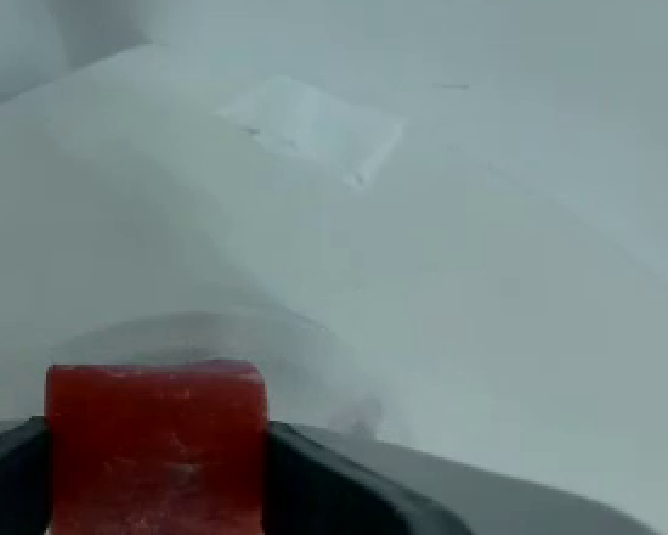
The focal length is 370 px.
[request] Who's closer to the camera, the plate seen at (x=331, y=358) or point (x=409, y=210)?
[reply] plate seen at (x=331, y=358)
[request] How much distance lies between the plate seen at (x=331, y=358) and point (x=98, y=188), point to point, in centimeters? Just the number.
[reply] 18
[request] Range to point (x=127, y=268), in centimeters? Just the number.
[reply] 17
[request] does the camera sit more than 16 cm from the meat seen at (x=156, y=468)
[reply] no
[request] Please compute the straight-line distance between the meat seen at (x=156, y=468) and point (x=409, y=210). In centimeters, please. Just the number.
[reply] 22
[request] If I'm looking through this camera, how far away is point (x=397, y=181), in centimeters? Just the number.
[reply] 27
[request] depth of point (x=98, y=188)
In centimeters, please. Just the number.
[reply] 20
